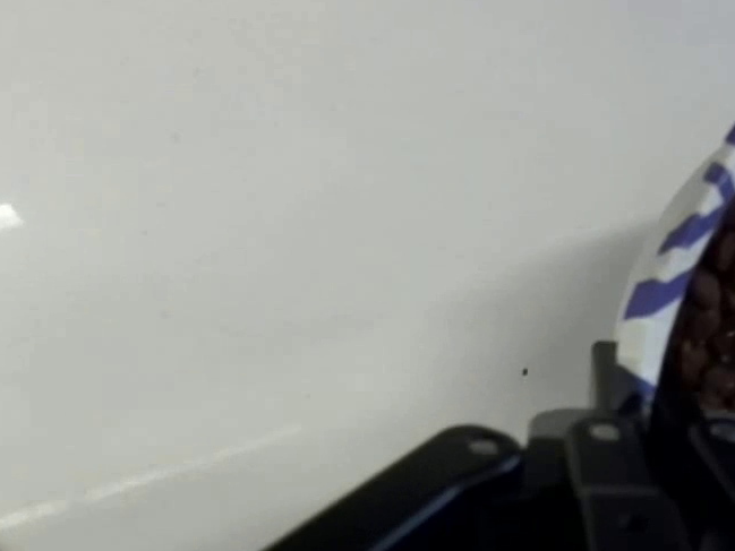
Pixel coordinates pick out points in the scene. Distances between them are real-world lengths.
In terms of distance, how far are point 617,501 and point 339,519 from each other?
0.035 meters

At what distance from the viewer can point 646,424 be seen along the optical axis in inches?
5.32

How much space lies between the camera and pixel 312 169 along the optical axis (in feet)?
0.787

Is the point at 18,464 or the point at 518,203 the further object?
the point at 518,203

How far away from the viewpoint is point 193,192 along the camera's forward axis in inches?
9.17

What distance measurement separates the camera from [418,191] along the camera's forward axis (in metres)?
0.250

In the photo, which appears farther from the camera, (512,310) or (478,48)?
(512,310)

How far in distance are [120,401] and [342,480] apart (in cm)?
7.2

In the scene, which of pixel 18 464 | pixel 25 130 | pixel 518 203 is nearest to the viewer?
pixel 25 130

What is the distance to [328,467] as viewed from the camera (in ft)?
0.865

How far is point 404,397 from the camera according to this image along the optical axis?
265mm

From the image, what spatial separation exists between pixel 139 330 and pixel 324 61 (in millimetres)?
90

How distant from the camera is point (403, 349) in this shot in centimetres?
26.1

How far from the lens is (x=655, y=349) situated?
0.466 ft

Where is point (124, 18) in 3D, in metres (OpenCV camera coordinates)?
(-0.059, -0.063, 0.218)

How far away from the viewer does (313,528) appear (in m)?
0.103

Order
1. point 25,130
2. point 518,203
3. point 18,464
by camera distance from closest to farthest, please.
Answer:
point 25,130
point 18,464
point 518,203

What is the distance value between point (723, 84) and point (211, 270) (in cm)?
17.6

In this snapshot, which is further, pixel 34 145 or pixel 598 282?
pixel 598 282

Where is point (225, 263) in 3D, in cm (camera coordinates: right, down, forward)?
(-3.9, -0.3, 24.0)

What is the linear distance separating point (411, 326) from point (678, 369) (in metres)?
0.096

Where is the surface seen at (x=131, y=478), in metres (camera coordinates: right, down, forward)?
(-0.067, 0.059, 0.248)

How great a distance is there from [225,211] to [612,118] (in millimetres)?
124
